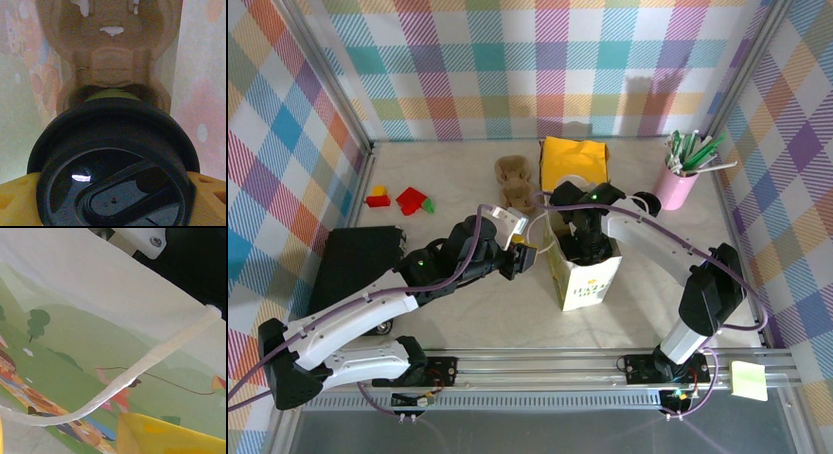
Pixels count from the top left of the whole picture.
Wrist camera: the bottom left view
Question: What is the depth value of the point at x=40, y=399 in centimeters?
Answer: The point at x=40, y=399 lies at roughly 26.4 centimetres from the camera.

Question: Tell me by how much the point at x=100, y=230 is farther from the camera than the point at x=9, y=265. Measure in centimeters.
Answer: Relative to the point at x=9, y=265, the point at x=100, y=230 is further back by 3.3 centimetres.

Question: Does the point at x=7, y=427 lie beyond 60 centimetres of the camera? Reply YES or NO.
Answer: NO

Question: Give me the range from the camera to the point at x=57, y=387. Measure in centimeters.
Answer: From the lens, the point at x=57, y=387 is about 22.1 centimetres away.

Question: Depth of the point at x=76, y=308 from the viewer in centimeters?
Answer: The estimated depth of the point at x=76, y=308 from the camera is 13.8 centimetres.

Question: What's the distance to the point at x=195, y=393 from the camera position in centimeters?
Answer: The distance between the lens and the point at x=195, y=393 is 14.6 centimetres.

Question: Can you measure the point at x=195, y=393 to the point at x=76, y=308 in centimeters?
Answer: The segment joining the point at x=195, y=393 and the point at x=76, y=308 has a length of 6.2 centimetres.

Question: Work out how far the point at x=9, y=265 is from the point at x=100, y=230. Measure in centimeters.
Answer: Between the point at x=9, y=265 and the point at x=100, y=230, the distance is 5.9 centimetres.

